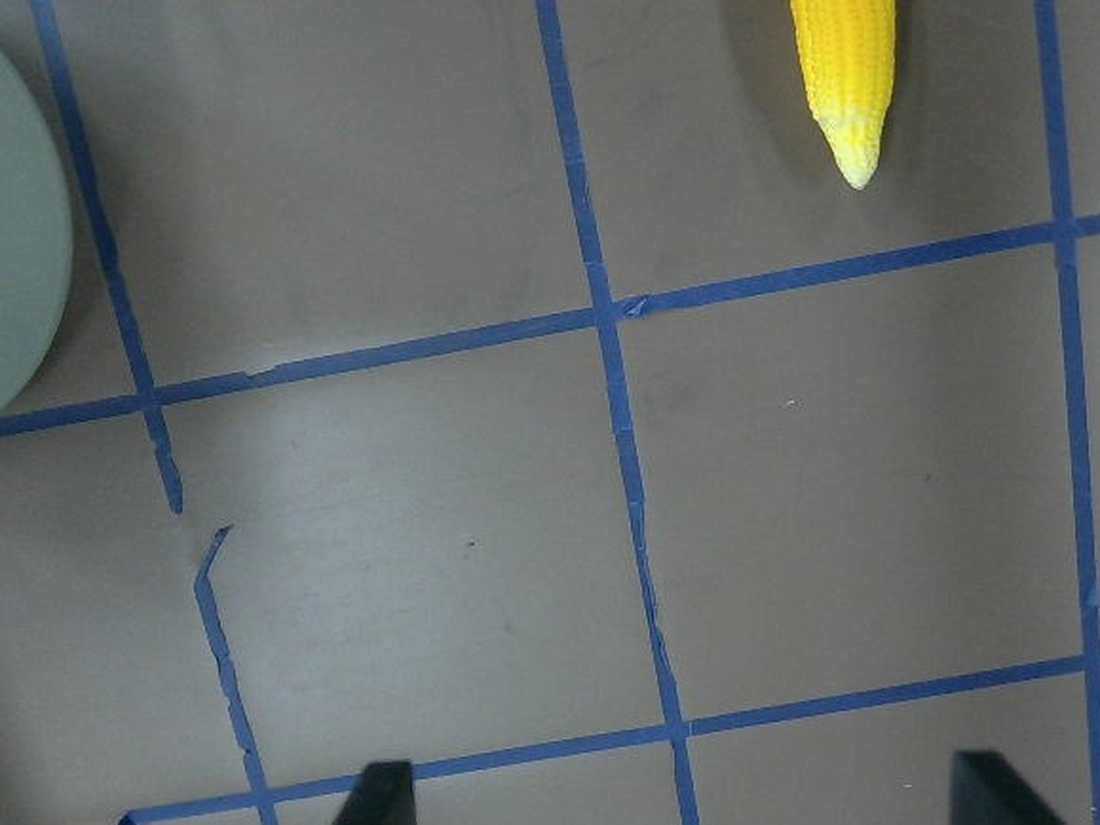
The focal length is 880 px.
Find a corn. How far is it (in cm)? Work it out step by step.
Pixel: (846, 37)
Edges: (808, 95), (890, 95)
Size in the image = 890 - 808 = 82 px
Real size ≈ 3.6 cm
Depth = focal length × real size / size in the image = 880 × 3.6 / 82 = 38.6 cm
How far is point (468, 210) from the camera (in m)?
0.440
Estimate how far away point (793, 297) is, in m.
0.449
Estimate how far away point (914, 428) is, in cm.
46.4
